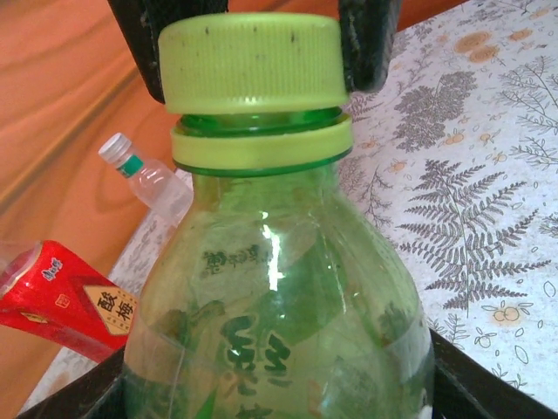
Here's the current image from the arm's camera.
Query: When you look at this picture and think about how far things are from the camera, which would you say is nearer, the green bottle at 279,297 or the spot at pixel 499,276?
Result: The green bottle at 279,297.
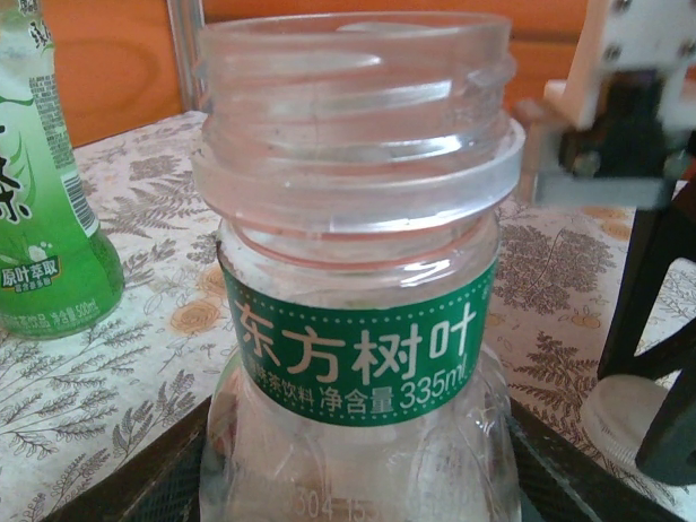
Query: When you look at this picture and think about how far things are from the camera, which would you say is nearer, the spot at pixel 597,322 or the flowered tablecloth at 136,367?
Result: The flowered tablecloth at 136,367.
